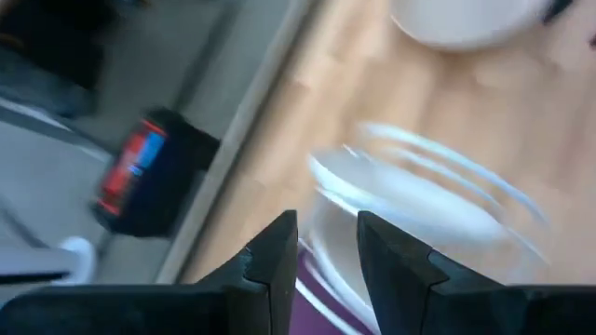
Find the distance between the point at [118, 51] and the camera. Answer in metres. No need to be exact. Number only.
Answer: 2.02
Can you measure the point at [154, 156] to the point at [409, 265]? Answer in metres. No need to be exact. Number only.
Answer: 1.22
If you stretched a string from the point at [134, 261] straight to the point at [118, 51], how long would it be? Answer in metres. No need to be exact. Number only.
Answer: 1.41
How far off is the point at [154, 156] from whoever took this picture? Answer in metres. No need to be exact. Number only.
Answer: 1.14
